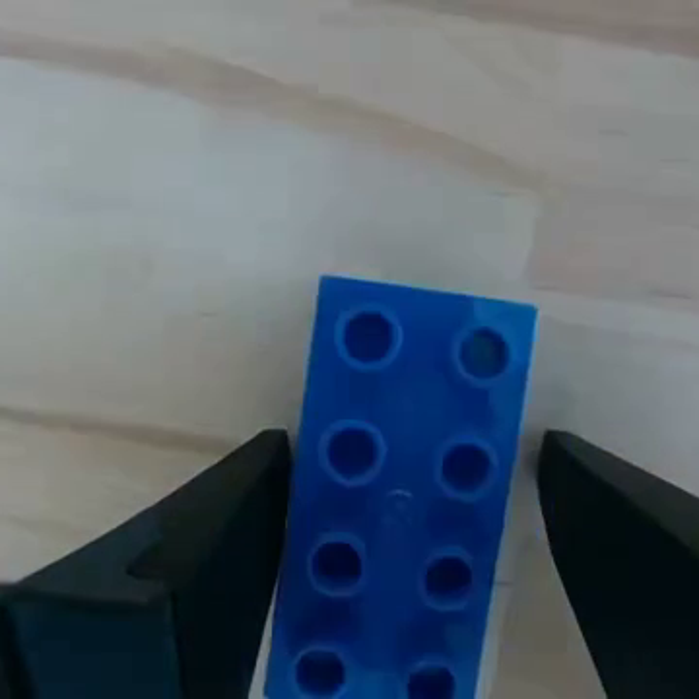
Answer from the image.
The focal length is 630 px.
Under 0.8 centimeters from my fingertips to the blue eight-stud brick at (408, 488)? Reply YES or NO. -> NO.
